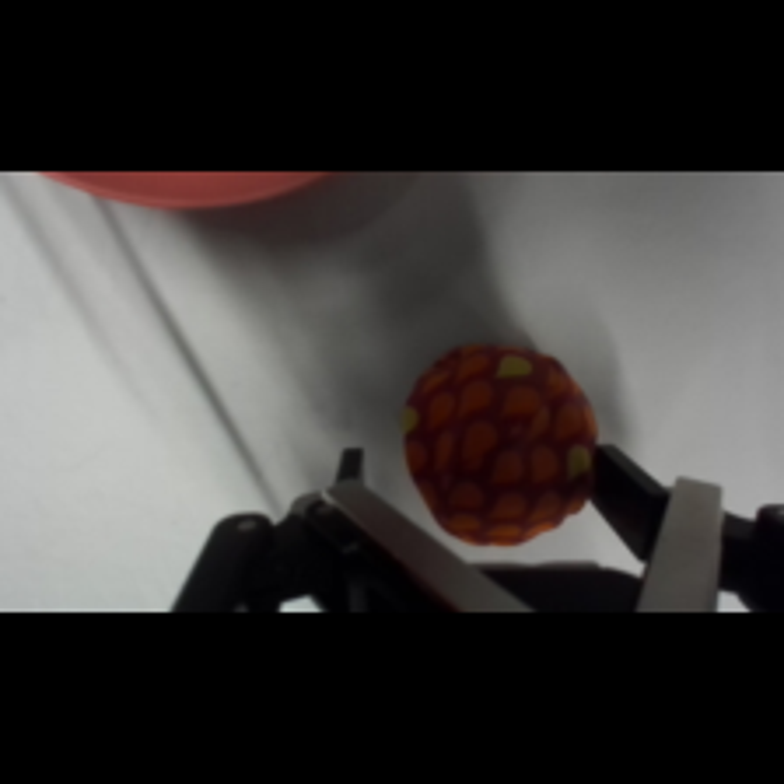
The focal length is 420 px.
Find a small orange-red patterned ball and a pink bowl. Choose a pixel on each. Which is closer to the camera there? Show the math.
Small orange-red patterned ball: at (498, 442), depth ≈ 13.6 cm
Pink bowl: at (152, 190), depth ≈ 11.1 cm
Comparison: 11.1 < 13.6
Closer to the camera: pink bowl
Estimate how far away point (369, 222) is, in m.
0.163
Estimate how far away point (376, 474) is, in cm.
19.3
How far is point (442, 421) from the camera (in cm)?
14.1
